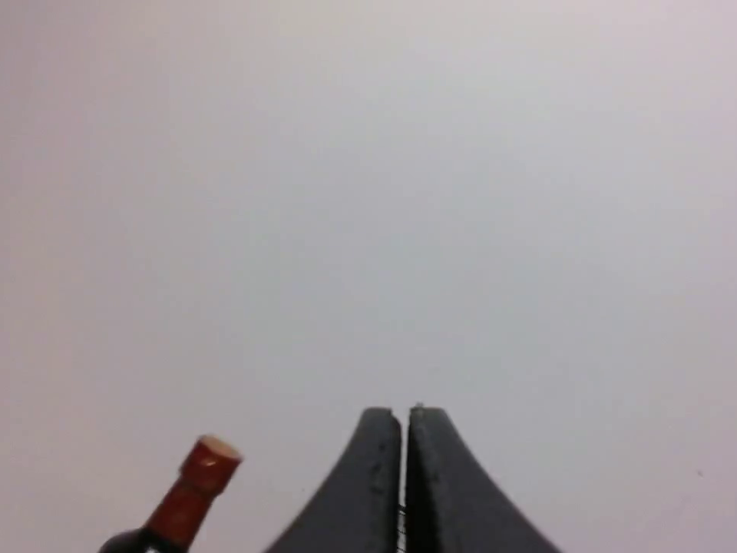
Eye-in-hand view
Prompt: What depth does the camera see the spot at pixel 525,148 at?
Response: 60.1 centimetres

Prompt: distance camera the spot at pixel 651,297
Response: 60.5 centimetres

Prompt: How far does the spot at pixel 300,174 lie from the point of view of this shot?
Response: 59.8 centimetres

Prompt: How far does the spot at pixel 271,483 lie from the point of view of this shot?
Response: 59.2 centimetres

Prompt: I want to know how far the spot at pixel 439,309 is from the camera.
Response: 60.1 centimetres

